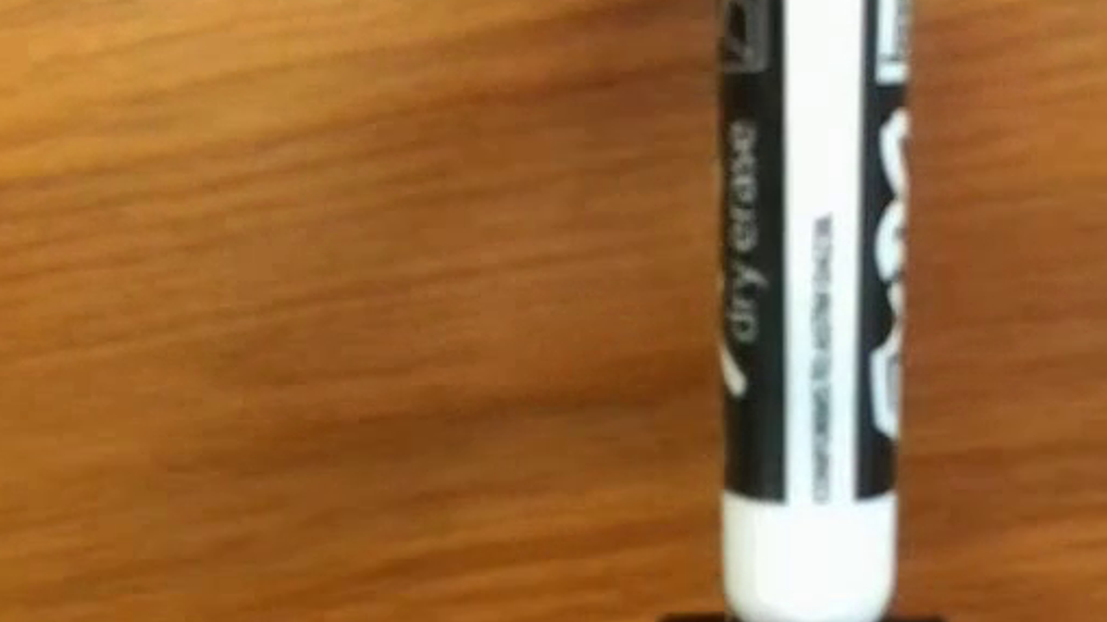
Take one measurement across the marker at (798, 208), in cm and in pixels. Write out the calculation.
True size ≈ 1.7 cm
Edges: (720, 208), (908, 208)
Size in the image = 908 − 720 = 188 px
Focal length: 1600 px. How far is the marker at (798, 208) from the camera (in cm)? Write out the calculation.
Depth = focal length × true size ÷ size in the image = 1600 × 1.7 ÷ 188 = 14.5 cm
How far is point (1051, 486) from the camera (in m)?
0.202
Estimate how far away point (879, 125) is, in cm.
14.2
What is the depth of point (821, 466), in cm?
15.3
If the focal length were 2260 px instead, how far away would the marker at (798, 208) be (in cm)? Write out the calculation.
Depth = focal length × true size ÷ size in the image = 2260 × 1.7 ÷ 188 = 20.4 cm
